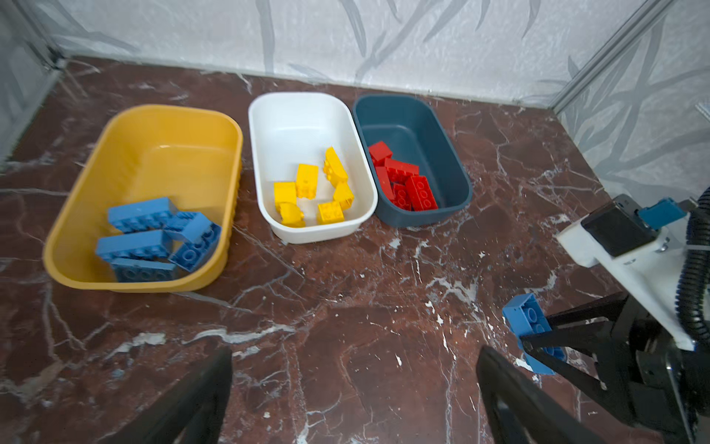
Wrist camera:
fingertip centering move for the containers located at 299,123 (metres; use signs: + is right and down): (-0.09, -0.03)
axial distance tip to the containers located at 299,123 (metres): 0.43
